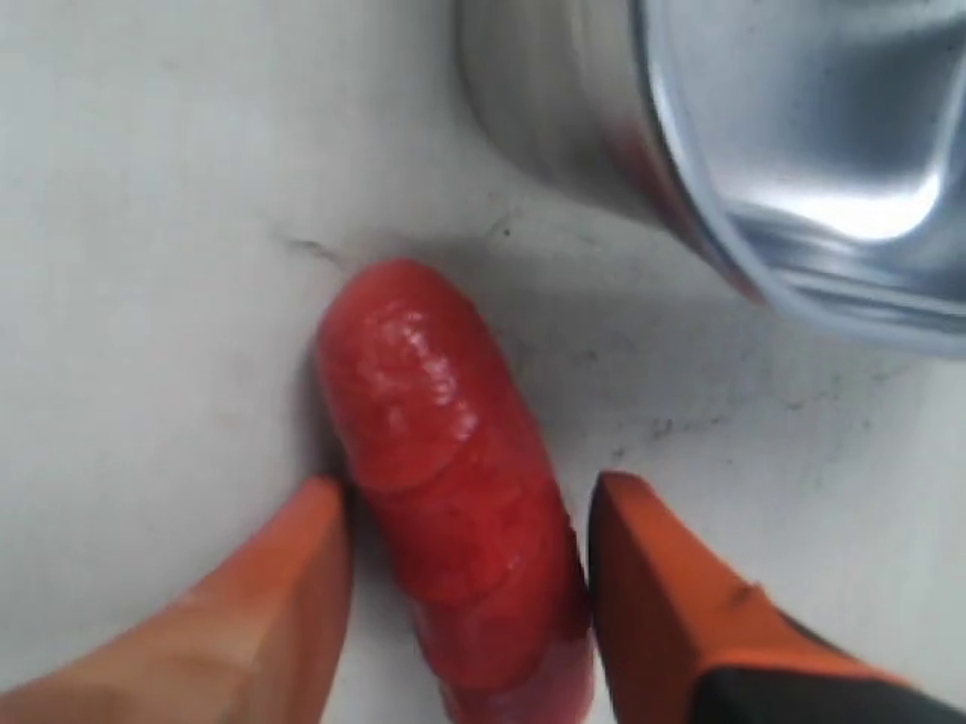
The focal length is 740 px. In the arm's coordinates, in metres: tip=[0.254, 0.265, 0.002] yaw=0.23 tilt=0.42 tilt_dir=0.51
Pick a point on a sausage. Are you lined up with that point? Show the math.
Sausage: at (453, 481)
Going straight down, the gripper lands at: (477, 527)
Gap right in the picture ≈ -0.010 m
Gap up in the picture ≈ 0.017 m
Picture right, in the arm's axes = (cos(yaw), sin(yaw)) = (cos(0.23), sin(0.23)) = (0.974, 0.228)
Picture up, in the arm's axes = (-sin(yaw), cos(yaw)) = (-0.228, 0.974)
Move = gap right × picture right + gap up × picture up = -0.010 × (0.974, 0.228) + 0.017 × (-0.228, 0.974) = (-0.014, 0.014) m
Goal = tip + move = (0.254, 0.265) + (-0.014, 0.014) = (0.240, 0.279) m
Length of the move = √((-0.014)² + 0.014²) = 0.01980 m
Lined up (within 0.02 m)? 0.01980 < 0.02, so yes
